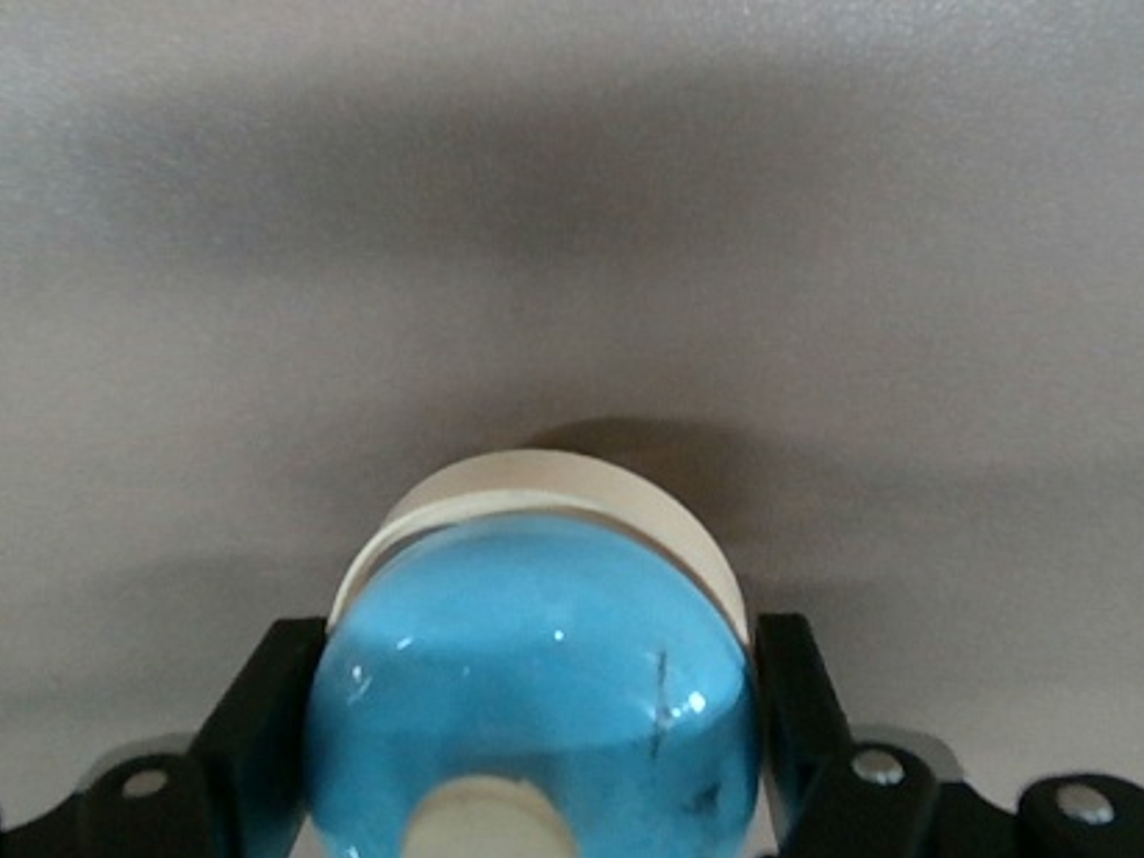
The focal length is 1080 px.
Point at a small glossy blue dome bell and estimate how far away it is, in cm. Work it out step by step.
Pixel: (531, 717)
Endpoints: (309, 723), (753, 723)
Apparent size = 753 - 309 = 444 px
Actual size ~ 5.4 cm
Distance = focal length * actual size / apparent size = 1080 * 5.4 / 444 = 13.1 cm
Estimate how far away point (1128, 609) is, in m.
0.163
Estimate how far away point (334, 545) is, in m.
0.173
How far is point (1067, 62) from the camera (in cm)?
14.7
